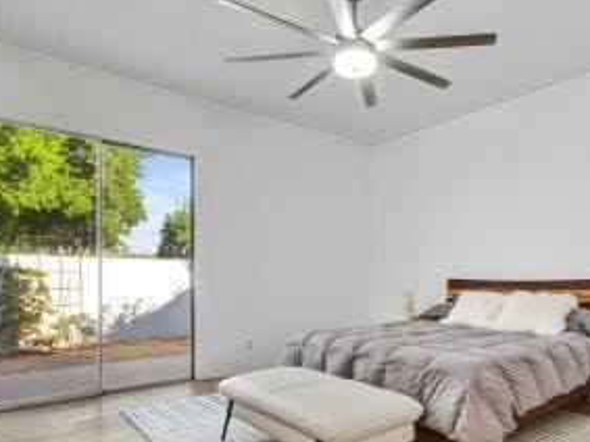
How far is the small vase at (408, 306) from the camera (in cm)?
503.9
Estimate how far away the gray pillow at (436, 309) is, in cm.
483.2
